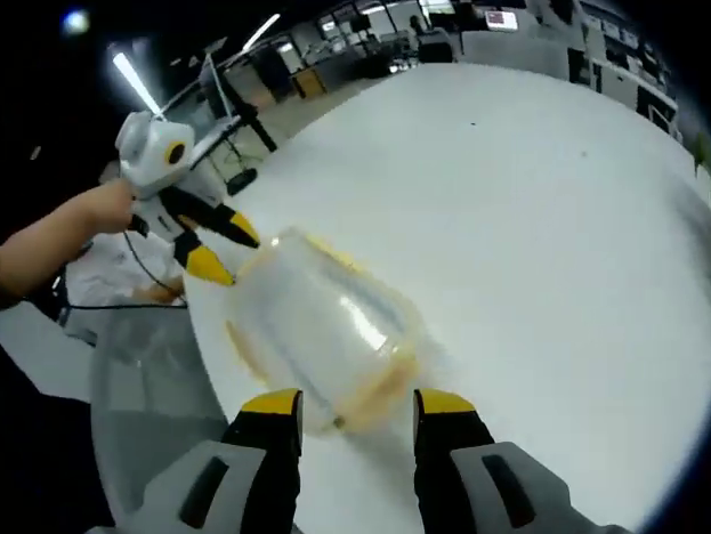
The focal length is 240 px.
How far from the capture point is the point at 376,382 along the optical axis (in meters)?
0.19

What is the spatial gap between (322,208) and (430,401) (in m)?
0.32

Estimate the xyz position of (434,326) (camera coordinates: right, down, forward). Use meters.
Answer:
(0.069, 0.052, 0.200)

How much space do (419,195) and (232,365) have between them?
0.33 m

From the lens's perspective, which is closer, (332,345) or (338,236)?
(332,345)

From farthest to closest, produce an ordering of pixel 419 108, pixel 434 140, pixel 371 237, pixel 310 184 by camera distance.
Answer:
pixel 419 108 > pixel 310 184 > pixel 434 140 > pixel 371 237

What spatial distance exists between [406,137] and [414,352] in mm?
370

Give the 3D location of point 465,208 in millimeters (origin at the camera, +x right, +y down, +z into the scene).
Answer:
(127, -69, 255)

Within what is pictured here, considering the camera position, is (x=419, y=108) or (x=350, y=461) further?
(x=419, y=108)

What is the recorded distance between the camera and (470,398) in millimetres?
154

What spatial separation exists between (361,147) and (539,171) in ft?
1.04

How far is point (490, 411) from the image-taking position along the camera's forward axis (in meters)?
0.14

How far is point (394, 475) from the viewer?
13.9 centimetres

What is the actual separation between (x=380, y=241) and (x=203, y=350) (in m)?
0.30

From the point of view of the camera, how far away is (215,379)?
26.1cm

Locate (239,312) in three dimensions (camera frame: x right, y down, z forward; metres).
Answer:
(-0.164, 0.062, 0.308)

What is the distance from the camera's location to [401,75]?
71.5cm

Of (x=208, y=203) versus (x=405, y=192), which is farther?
(x=405, y=192)

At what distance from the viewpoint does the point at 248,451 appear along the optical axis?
1.98 inches

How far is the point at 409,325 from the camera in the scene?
209 millimetres

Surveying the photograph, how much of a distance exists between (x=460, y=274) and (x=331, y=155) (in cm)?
36.6

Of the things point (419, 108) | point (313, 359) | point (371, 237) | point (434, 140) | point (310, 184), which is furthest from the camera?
point (419, 108)

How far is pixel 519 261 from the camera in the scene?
19.6 centimetres
